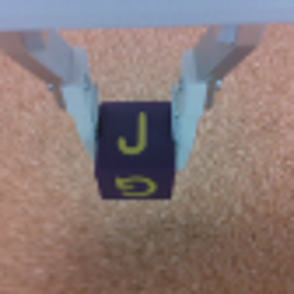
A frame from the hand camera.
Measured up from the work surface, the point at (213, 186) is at 0.0 centimetres.
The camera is 25.1 centimetres above the work surface.
